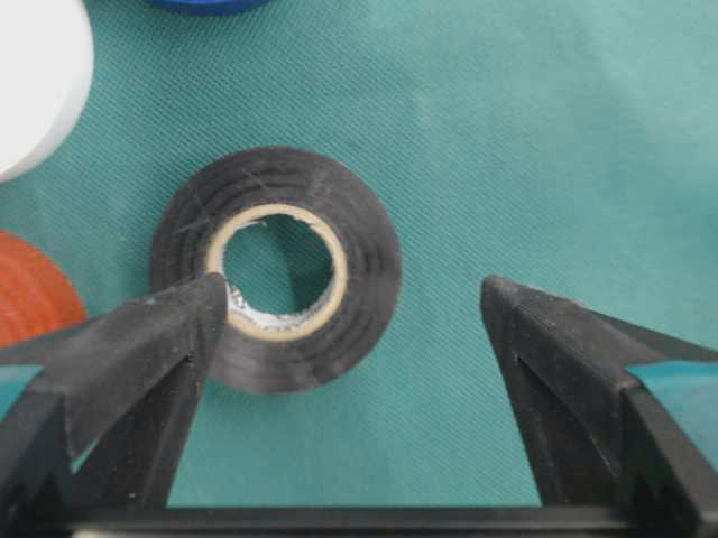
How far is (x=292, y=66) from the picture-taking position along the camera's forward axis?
0.689 ft

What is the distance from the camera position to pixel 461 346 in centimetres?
22.3

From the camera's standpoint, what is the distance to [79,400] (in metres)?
0.092

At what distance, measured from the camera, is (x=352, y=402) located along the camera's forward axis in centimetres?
22.3

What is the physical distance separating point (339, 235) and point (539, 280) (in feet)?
0.226

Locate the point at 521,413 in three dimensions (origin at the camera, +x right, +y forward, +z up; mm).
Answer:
(35, 144, -30)

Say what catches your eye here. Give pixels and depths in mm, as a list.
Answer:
- black tape [276, 269]: 216 mm

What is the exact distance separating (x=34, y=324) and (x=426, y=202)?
0.117 metres

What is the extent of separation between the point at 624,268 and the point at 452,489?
89mm

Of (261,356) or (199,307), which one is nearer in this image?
(199,307)

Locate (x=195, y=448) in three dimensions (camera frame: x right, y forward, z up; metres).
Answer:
(-0.048, 0.221, -0.057)

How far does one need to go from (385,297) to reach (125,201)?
82 mm

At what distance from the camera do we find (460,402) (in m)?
0.226

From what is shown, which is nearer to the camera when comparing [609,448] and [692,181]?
[609,448]

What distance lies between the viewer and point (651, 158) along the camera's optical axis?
22.1cm

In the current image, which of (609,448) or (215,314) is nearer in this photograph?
(609,448)

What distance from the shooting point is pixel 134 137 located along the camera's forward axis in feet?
0.684

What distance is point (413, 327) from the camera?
222 mm
